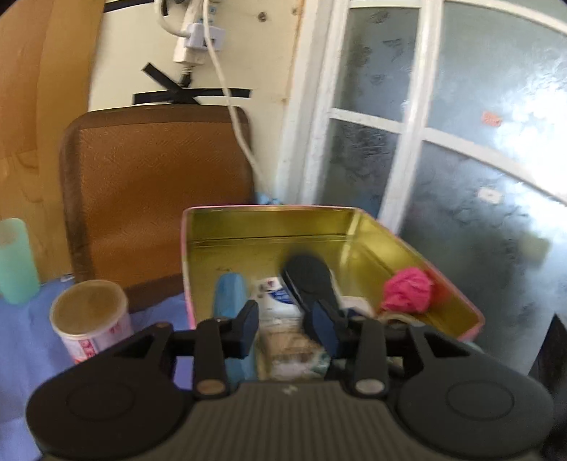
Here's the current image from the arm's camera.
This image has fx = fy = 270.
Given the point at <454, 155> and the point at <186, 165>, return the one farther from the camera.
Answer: the point at <186, 165>
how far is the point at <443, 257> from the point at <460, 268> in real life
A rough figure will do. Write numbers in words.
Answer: four centimetres
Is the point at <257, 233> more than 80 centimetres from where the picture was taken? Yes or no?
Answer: no
